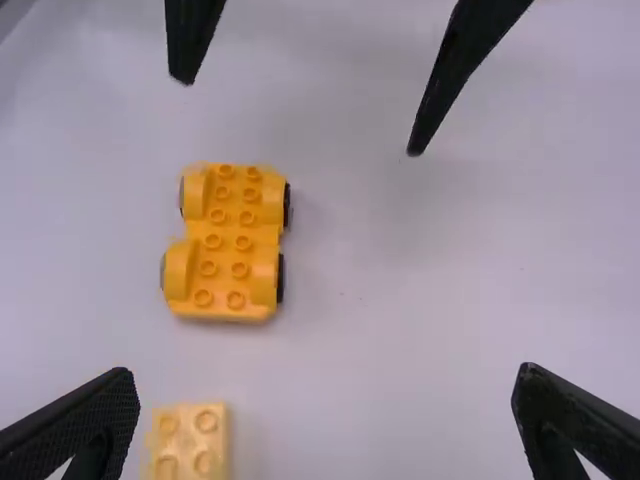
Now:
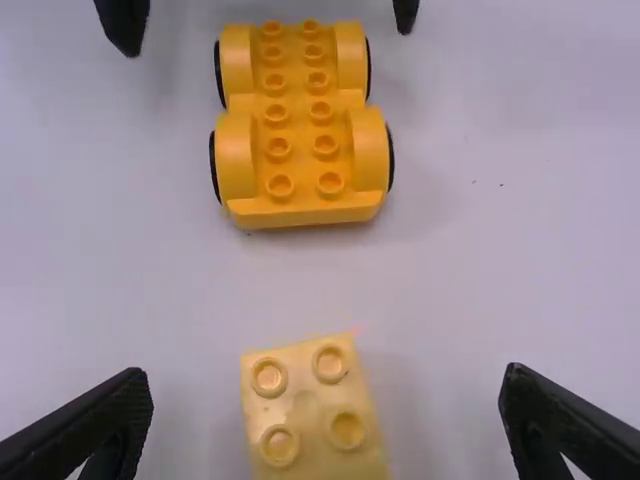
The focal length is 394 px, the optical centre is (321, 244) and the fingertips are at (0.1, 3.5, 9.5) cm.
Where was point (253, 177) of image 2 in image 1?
[185, 288]
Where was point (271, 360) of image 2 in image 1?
[170, 414]
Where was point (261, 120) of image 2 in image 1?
[202, 244]
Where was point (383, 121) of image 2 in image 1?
[275, 261]
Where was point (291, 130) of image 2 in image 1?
[221, 253]
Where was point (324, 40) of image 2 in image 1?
[259, 185]
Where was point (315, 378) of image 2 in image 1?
[194, 428]
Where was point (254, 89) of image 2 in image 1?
[203, 218]
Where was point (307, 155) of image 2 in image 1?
[227, 274]
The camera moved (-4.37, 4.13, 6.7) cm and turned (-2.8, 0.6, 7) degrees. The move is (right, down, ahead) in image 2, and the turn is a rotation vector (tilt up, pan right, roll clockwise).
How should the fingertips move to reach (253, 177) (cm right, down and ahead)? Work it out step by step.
Match in image 1: (185, 288)
Lens distortion: small
Corrected for the turn = (185, 288) rotated by (2.8, -0.6, -7) degrees = (186, 285)
Disparity in y = 285 − 177 = 108 px
Pixels from centre = 285 − 244 = 41 px
Depth = (focal length × move down − pixels from centre × move ahead) ÷ disparity = (394 × 4.13 − 41 × 6.7) ÷ 108 = (1627.22 − 274.7) ÷ 108 = 1352.52 ÷ 108 = 12.5 cm
Right of the camera = (x − centre x) × depth ÷ focal length = (253 − 321) × 12.5 ÷ 394 = -2.2 cm
Down from the camera = (y − centre y) × depth ÷ focal length = (177 − 244) × 12.5 ÷ 394 = -2.1 cm
From the fingertips = (right, down, depth) − fingertips = (-2.2, -2.1, 12.5) − (0.1, 3.5, 9.5) = (-2.3, -5.6, 3.0) cm
Between the fingers? no
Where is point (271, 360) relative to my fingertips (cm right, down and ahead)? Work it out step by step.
Match in image 1: (170, 414)
Lens distortion: small
Corrected for the turn = (170, 414) rotated by (2.8, -0.6, -7) degrees = (189, 409)
Disparity in x = 189 − 271 = -82 px
Pixels from centre = 189 − 321 = -132 px
Depth = (focal length × move right − pixels from centre × move ahead) ÷ disparity = (394 × (-4.37) − (-132) × 6.7) ÷ (-82) = (-1721.78 − (-884.4)) ÷ (-82) = -837.38 ÷ (-82) = 10.2 cm
Right of the camera = (x − centre x) × depth ÷ focal length = (271 − 321) × 10.2 ÷ 394 = -1.3 cm
Down from the camera = (y − centre y) × depth ÷ focal length = (360 − 244) × 10.2 ÷ 394 = 3.0 cm
From the fingertips = (right, down, depth) − fingertips = (-1.3, 3.0, 10.2) − (0.1, 3.5, 9.5) = (-1.4, -0.5, 0.7) cm
Between the fingers? maybe
